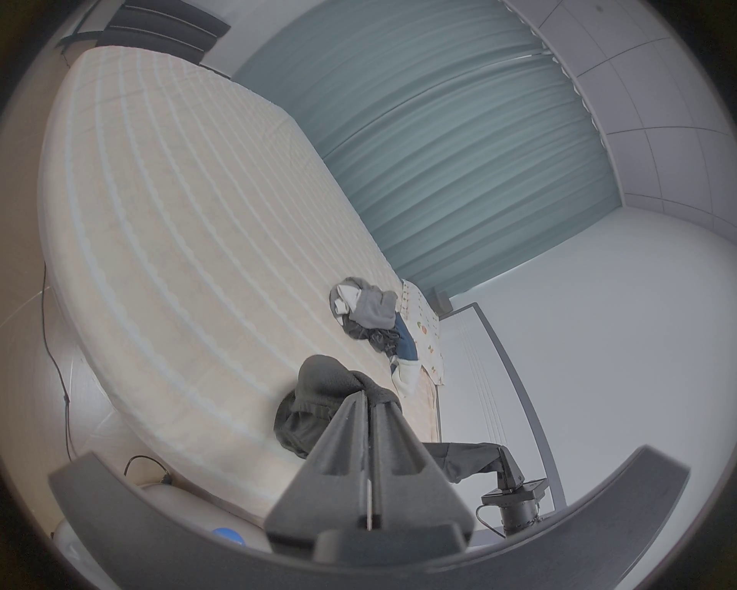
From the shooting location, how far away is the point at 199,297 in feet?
0.87

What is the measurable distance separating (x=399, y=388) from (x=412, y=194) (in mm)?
1472

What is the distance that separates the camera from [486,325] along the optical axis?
120.8 cm

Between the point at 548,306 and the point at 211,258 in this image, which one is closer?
the point at 211,258

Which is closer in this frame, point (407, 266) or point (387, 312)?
point (387, 312)

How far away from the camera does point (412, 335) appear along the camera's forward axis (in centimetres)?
97.7

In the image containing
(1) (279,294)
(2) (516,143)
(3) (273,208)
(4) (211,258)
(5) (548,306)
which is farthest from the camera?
(2) (516,143)

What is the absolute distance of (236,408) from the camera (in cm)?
24.4

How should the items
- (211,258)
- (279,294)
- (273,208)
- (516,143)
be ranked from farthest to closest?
(516,143) → (273,208) → (279,294) → (211,258)

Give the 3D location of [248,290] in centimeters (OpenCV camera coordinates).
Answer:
(-23.7, -0.8, 36.0)

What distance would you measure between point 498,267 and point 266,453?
2021 millimetres

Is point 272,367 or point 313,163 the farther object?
point 313,163

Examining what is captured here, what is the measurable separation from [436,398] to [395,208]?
1.45 metres

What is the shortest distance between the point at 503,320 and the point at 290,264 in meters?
1.32

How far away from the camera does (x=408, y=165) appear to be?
1.44 metres

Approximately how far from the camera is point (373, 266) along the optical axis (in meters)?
1.11

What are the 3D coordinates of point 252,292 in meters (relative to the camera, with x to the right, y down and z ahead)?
(-0.231, -0.004, 0.367)

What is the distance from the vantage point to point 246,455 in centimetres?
21.5

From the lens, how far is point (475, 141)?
1.24m

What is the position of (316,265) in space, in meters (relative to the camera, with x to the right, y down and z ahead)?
(-0.162, -0.093, 0.612)

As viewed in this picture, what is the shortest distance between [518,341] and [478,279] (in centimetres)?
89.3

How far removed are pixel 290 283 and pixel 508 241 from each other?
184.9 cm

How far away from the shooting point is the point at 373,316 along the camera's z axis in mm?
583
